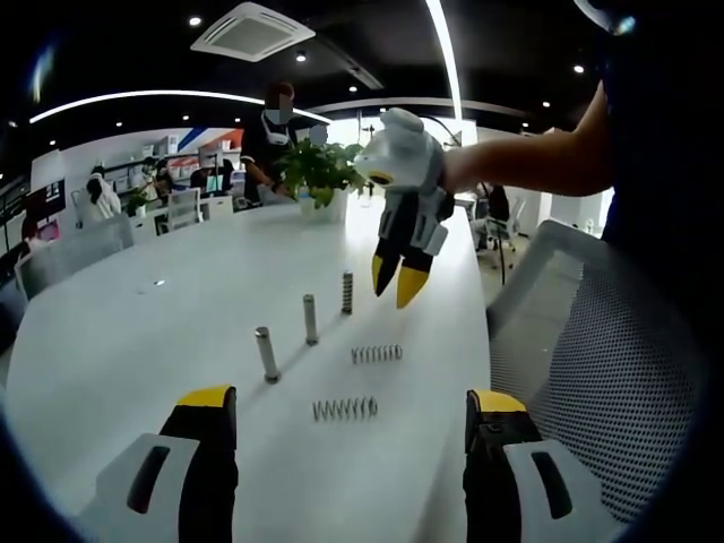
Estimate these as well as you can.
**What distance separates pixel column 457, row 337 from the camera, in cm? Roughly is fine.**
Around 27 centimetres

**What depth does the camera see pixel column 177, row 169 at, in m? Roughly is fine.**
Around 3.11 metres

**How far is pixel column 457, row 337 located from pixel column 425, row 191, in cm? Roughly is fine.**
Around 18 centimetres

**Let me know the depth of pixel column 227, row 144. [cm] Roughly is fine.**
Around 371 centimetres

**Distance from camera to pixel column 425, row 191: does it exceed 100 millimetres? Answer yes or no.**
Yes

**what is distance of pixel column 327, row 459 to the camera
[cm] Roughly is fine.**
Around 13 centimetres

